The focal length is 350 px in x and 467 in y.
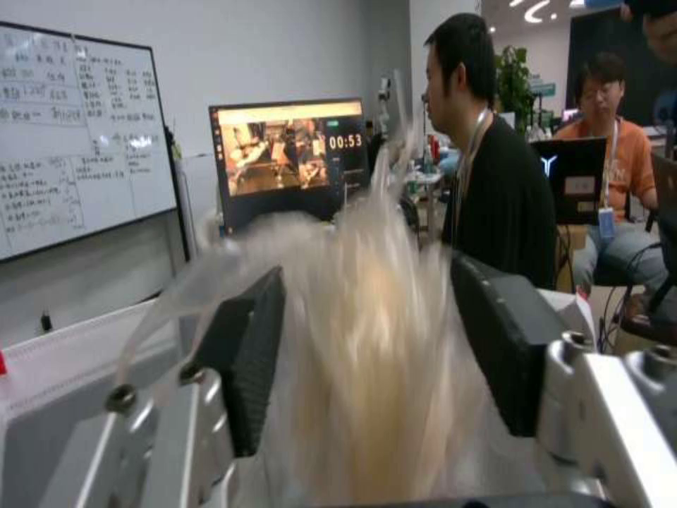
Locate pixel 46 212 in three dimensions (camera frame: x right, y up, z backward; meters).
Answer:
(-1.615, 0.202, -1.882)

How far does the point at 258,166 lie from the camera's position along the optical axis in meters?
1.265

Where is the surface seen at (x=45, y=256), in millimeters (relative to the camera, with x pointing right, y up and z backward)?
(-1768, 19, -2051)

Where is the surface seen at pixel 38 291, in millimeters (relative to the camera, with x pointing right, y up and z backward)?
(-1794, -137, -2033)

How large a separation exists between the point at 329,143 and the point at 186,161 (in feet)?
5.963

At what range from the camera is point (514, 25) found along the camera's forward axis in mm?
5286

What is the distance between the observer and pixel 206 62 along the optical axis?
2909 mm

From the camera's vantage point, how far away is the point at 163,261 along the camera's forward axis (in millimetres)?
2811

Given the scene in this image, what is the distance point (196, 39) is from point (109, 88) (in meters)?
0.898

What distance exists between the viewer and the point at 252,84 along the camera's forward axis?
11.190ft

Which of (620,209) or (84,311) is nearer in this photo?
(620,209)

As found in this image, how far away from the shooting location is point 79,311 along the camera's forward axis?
2.254 metres

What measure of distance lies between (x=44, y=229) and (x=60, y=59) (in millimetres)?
731

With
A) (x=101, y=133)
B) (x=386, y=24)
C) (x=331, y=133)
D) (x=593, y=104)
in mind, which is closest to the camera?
(x=331, y=133)

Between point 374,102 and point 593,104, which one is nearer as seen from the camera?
point 593,104

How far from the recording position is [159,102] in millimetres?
2489

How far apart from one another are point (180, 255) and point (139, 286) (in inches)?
16.40

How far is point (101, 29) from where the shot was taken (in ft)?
7.150

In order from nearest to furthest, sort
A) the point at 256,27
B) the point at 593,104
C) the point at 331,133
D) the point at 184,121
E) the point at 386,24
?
the point at 331,133, the point at 593,104, the point at 184,121, the point at 256,27, the point at 386,24

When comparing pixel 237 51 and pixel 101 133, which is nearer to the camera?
pixel 101 133

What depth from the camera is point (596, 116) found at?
1723 millimetres

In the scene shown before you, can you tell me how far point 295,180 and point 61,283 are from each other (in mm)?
1815

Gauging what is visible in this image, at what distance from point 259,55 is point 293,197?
263.8 centimetres
